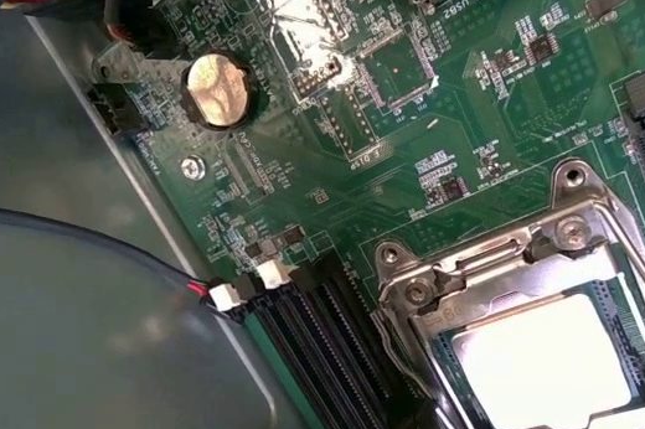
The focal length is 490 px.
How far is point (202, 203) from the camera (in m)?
0.17
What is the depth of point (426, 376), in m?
0.16
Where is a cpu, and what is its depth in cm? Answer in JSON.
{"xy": [548, 362], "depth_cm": 14.2}
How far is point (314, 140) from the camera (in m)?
0.14
